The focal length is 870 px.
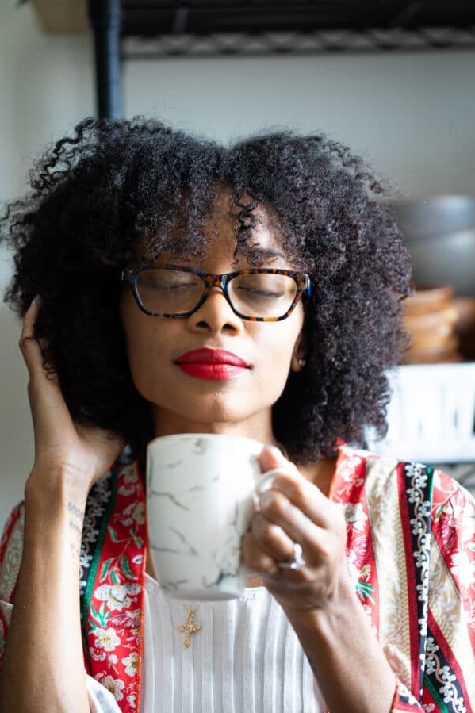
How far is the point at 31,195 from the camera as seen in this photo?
1.03m

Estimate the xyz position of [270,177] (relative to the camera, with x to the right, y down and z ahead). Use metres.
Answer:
(0.03, -0.18, 0.88)

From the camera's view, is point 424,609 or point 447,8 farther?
point 447,8

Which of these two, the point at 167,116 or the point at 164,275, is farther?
the point at 167,116

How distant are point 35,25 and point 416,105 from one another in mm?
620

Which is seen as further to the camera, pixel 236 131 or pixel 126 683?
pixel 236 131

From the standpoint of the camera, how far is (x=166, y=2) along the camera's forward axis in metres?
1.27

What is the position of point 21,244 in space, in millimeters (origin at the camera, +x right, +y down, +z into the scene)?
(-262, -136, 1057)

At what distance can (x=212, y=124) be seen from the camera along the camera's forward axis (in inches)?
54.7

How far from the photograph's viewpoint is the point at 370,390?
40.0 inches

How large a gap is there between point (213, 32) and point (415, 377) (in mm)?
642

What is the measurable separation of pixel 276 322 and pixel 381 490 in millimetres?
242

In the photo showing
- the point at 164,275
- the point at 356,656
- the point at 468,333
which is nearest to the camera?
the point at 356,656

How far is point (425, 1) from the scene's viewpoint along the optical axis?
1305 millimetres

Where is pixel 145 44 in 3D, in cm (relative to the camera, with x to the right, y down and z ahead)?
(-15, -50, 138)

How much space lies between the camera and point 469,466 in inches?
55.8

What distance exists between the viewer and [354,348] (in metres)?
0.97

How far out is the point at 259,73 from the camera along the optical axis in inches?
55.0

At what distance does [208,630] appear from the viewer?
2.90 ft

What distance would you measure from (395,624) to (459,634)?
6 centimetres

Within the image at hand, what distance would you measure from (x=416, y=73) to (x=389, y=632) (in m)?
0.93

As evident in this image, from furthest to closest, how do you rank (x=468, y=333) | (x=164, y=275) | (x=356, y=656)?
(x=468, y=333) > (x=164, y=275) > (x=356, y=656)

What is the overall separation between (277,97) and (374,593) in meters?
0.84
